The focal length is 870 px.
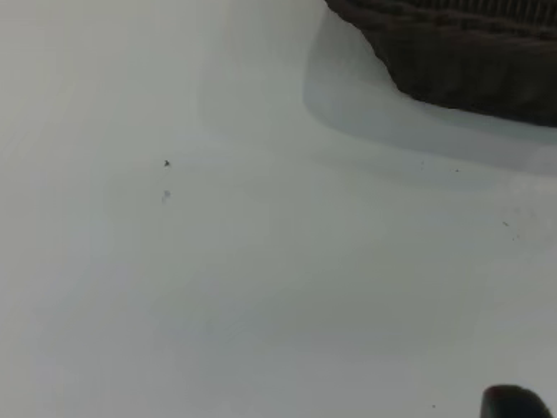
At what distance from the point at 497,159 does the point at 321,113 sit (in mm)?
107

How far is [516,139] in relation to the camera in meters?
0.506

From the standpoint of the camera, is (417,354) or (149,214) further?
(149,214)

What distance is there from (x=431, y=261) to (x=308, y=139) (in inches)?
4.14

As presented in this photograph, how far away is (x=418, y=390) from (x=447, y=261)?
75 millimetres

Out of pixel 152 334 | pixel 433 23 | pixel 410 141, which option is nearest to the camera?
pixel 433 23

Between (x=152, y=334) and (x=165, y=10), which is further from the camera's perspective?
(x=165, y=10)

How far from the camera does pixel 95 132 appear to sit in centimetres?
52.8

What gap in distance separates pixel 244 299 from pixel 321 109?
0.131 metres

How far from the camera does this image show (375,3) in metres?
0.433

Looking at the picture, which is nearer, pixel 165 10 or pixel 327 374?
pixel 327 374

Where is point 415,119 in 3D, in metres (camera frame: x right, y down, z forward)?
(0.081, -0.053, 0.518)

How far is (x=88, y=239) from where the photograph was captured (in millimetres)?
493

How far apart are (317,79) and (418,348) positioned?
7.19 inches

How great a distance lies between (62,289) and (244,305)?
3.89 inches

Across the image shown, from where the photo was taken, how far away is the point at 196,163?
513mm

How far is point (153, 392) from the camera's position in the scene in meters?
0.446

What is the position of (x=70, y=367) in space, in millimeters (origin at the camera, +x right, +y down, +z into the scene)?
(-107, 82, 456)

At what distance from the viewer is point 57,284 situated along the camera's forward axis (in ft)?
1.576

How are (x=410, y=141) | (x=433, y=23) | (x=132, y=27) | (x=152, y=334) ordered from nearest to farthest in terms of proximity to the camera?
1. (x=433, y=23)
2. (x=152, y=334)
3. (x=410, y=141)
4. (x=132, y=27)

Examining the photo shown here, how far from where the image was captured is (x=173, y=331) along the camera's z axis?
462 mm

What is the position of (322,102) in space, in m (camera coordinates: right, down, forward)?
(0.027, -0.064, 0.529)

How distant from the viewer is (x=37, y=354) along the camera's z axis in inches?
18.16
